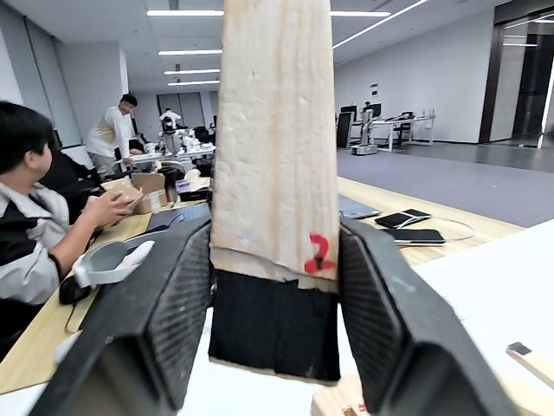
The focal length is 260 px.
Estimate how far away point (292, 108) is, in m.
0.085
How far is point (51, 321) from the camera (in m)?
0.535
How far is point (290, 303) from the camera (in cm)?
7.8
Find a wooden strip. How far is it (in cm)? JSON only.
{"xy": [275, 211], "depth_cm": 8.1}
